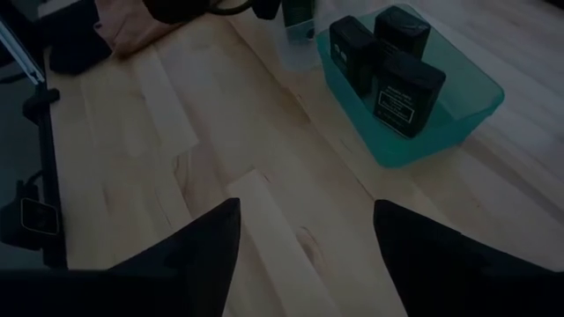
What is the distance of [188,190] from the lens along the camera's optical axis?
0.351 metres

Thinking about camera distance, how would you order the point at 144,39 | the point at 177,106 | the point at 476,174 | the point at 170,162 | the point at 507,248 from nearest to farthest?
the point at 507,248
the point at 476,174
the point at 170,162
the point at 177,106
the point at 144,39

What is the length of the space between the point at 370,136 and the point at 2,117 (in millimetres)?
599

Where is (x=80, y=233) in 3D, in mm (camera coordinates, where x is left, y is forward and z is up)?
(250, 347, -90)

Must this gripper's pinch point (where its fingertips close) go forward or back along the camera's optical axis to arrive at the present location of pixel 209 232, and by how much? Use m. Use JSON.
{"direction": "back", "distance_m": 0.034}

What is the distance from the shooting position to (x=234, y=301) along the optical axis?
0.921 feet

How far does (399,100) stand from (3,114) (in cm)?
63.0

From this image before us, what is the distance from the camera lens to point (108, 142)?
413 mm

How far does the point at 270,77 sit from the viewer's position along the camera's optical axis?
42.2 centimetres

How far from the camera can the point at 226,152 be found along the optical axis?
369 mm

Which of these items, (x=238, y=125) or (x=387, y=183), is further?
(x=238, y=125)

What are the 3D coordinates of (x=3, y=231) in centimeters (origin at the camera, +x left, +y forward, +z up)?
(29.9, 30.2, -7.5)

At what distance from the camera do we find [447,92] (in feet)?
1.091

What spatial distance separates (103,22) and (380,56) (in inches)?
18.93

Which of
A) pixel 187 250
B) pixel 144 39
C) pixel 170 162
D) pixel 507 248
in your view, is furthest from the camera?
pixel 144 39

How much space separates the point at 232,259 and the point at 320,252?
0.212 meters

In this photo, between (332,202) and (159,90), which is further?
(159,90)

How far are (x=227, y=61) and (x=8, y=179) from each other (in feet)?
1.191

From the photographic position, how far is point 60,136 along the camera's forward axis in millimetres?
437

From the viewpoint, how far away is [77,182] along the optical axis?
1.268 ft

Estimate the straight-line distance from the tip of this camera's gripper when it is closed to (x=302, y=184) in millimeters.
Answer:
222

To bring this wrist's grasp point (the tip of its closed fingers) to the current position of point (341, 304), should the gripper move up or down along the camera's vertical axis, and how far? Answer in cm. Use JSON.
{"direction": "down", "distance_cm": 11.5}

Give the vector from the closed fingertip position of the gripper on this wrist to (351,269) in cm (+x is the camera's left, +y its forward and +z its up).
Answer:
(-5.4, 16.9, -8.8)

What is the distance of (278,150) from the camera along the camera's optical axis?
1.175 ft

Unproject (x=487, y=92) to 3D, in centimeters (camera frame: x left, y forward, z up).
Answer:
(-20.1, 28.2, 6.7)

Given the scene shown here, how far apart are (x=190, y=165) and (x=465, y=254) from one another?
34.6cm

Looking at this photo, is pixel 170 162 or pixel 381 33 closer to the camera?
pixel 381 33
